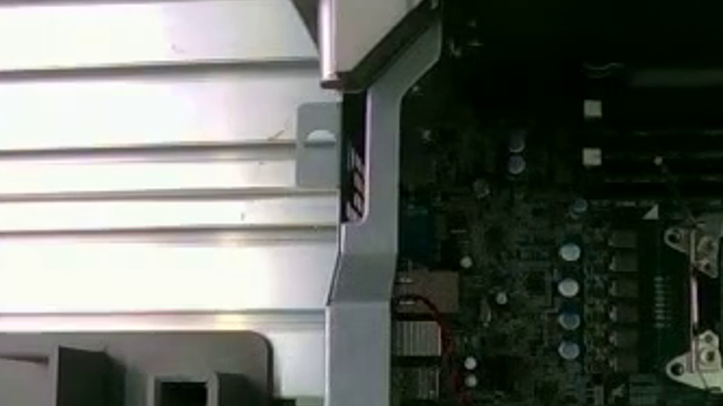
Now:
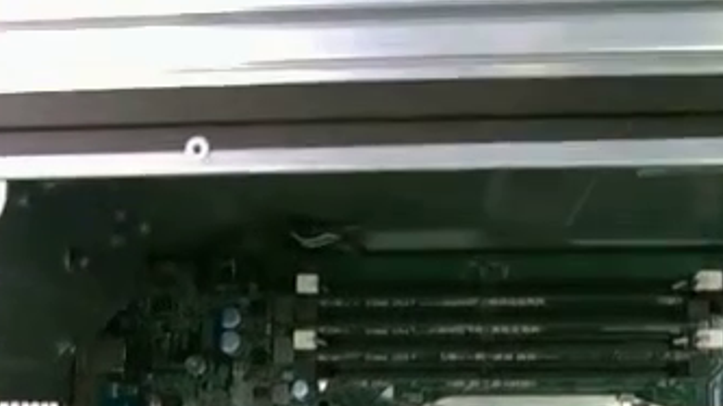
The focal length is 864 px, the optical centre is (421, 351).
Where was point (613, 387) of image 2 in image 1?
out of view
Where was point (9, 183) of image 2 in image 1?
out of view
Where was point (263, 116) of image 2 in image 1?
out of view
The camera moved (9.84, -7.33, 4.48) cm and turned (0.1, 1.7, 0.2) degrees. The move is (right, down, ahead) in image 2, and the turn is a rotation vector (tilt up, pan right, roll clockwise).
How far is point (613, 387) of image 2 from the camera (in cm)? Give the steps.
Match in image 1: out of view, so can't triangulate
Estimated depth ≈ 31.1 cm
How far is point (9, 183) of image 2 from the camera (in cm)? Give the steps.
Match in image 1: out of view, so can't triangulate
Estimated depth ≈ 17.9 cm
